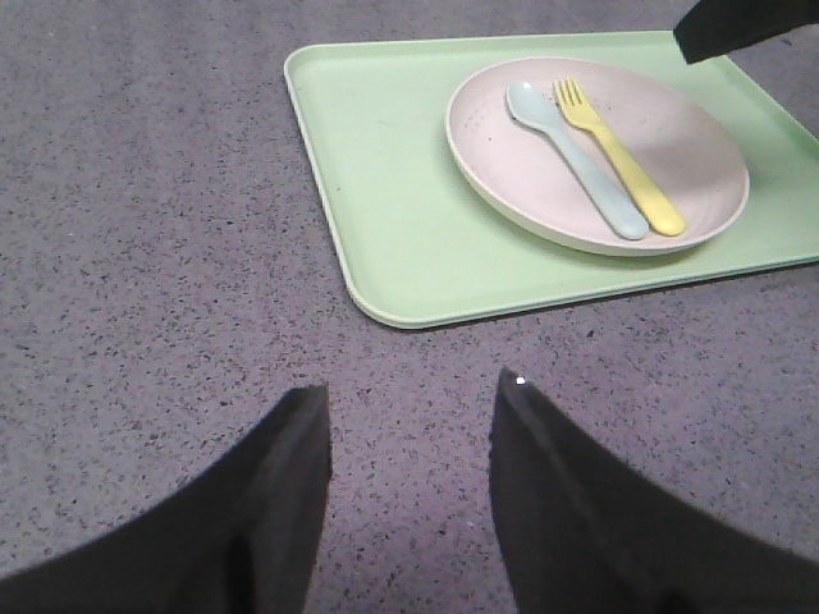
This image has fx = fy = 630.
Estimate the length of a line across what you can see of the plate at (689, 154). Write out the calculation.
Real span ≈ 19.4 cm
Edges: (446, 124), (747, 191)
Span in pixels = √((747 - 446)² + (191 - 124)²) = 308 px
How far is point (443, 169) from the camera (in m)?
0.417
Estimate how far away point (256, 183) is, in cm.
39.0
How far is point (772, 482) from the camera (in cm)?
30.0
